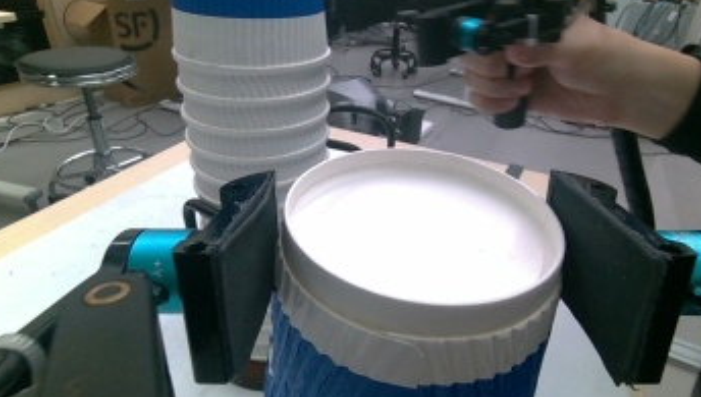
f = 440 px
What's the z-distance of the surface at (121, 288) from the camera?
Approximately 69 millimeters

Depth order question: does the surface at (687, 29) come after the surface at (488, 359) going away from the camera? True or false?
True

Tell me the distance between the camera and the surface at (365, 277).
Approximately 82 millimeters

